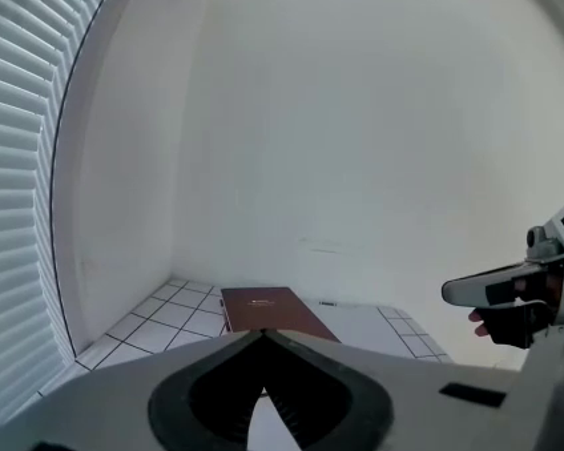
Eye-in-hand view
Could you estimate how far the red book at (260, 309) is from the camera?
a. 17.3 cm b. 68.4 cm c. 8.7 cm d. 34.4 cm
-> d
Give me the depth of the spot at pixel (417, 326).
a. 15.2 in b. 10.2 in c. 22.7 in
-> a
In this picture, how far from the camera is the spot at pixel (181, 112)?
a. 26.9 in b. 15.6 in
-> b
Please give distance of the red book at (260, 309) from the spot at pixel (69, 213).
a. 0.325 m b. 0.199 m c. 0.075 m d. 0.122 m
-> a
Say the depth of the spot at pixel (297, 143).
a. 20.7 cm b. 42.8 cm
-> b
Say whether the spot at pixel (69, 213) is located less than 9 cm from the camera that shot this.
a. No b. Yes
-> a
